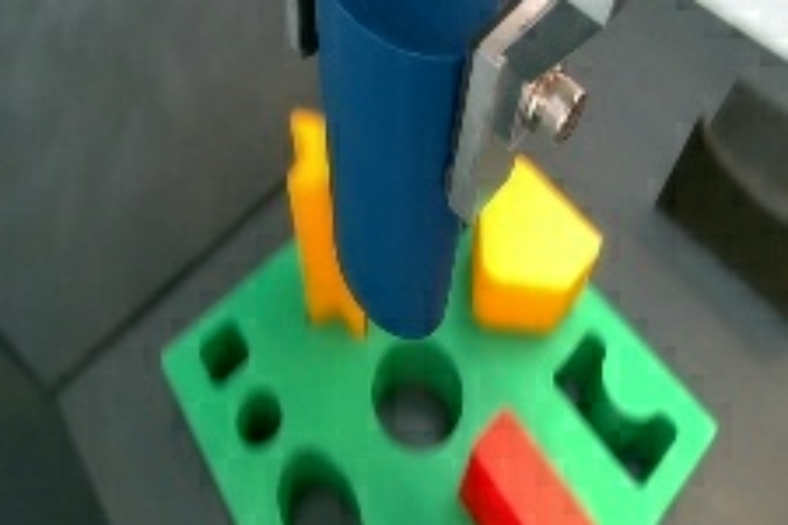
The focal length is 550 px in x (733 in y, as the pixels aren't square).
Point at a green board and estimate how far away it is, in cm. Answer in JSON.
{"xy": [274, 404], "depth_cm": 32.7}
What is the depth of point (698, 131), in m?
0.376
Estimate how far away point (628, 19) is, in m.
0.532
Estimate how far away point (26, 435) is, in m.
0.321
